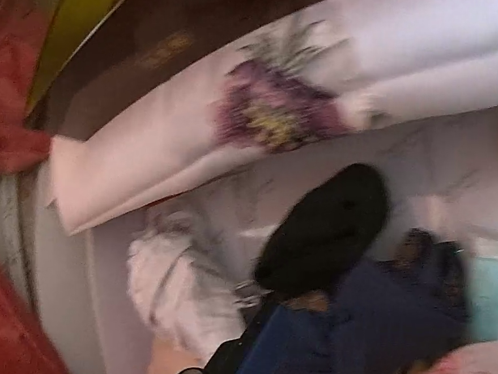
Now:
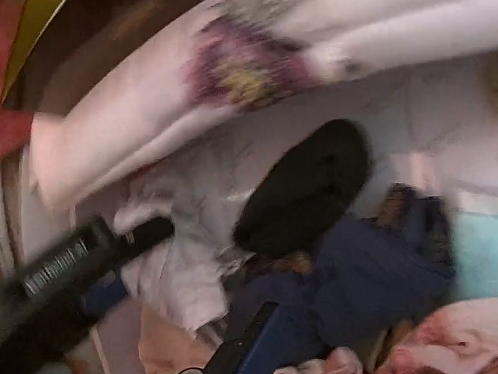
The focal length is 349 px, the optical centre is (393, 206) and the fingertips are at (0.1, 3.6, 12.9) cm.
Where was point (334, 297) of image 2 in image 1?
[350, 336]
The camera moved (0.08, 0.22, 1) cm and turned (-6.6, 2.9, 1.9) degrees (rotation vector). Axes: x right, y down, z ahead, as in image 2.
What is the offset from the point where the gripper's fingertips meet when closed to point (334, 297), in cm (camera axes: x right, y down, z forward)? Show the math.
In image 1: (350, 336)
Lens distortion: small
With the camera's turn undone = (350, 336) rotated by (6.6, -2.9, -1.9) degrees = (337, 294)
Shift in x = 337 - 334 = 3 px, too small to triangulate
Estimated depth ≈ 18.3 cm
Right of the camera ≈ -3.2 cm
Down from the camera ≈ 5.0 cm
Offset = (right, down, depth) - fingertips = (-3.2, 5.0, 18.3) - (0.1, 3.6, 12.9) = (-3.3, 1.4, 5.4) cm
Between the fingers? no
